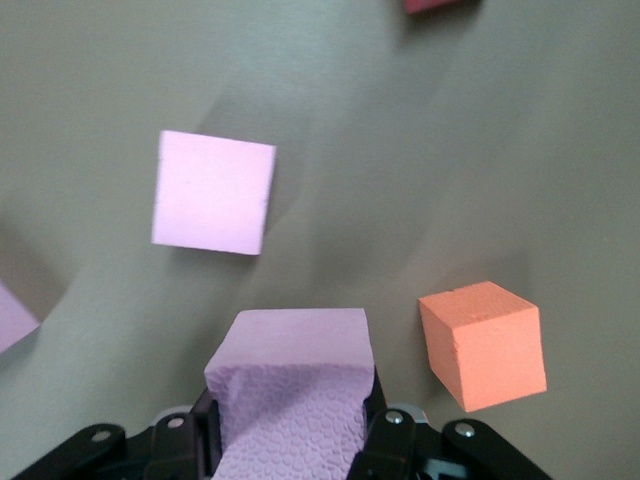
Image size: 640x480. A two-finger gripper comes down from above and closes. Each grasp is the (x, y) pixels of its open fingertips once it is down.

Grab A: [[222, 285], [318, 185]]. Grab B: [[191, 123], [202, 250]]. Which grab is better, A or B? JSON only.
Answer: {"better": "B", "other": "slips"}

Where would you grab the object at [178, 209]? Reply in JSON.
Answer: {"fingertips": [[153, 182], [285, 200]]}

